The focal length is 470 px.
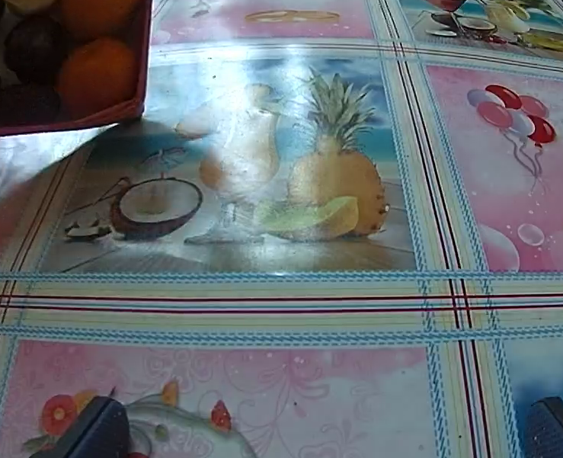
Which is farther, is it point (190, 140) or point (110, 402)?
point (190, 140)

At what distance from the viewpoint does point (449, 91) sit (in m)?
0.194

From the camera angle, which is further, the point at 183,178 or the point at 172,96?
the point at 172,96

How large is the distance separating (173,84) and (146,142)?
0.138 ft

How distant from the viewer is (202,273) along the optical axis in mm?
137

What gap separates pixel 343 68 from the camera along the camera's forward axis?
207 millimetres

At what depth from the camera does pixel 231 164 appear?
6.56 inches

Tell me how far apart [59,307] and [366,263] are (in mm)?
95

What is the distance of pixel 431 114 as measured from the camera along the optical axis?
18.2cm

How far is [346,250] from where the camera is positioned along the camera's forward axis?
13.9cm

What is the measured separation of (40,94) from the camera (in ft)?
0.520

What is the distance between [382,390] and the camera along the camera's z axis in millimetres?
109

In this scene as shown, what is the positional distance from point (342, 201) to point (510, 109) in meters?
0.097

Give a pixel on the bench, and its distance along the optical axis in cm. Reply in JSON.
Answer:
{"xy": [331, 296], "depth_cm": 12.9}

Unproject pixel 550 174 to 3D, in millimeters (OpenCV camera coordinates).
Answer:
(101, -23, 157)

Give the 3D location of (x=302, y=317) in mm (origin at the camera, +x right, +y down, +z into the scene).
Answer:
(6, 24, 125)

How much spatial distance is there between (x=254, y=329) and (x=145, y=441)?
4.2cm

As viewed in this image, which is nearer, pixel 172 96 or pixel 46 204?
pixel 46 204
